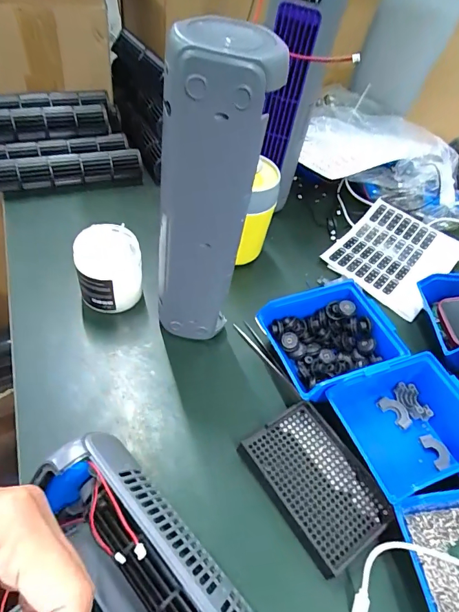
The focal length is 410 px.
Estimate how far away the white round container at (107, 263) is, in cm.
49.6
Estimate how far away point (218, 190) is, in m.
0.360
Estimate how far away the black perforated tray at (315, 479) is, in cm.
39.1
